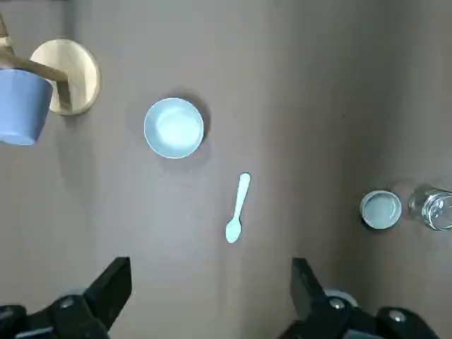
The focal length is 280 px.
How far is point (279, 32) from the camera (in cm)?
55.1
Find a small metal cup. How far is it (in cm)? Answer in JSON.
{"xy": [380, 210], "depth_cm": 59.7}
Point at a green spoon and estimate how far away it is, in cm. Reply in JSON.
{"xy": [239, 206], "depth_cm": 60.9}
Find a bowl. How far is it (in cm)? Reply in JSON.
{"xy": [174, 127], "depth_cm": 58.0}
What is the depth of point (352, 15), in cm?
54.3
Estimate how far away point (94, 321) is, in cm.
8.0
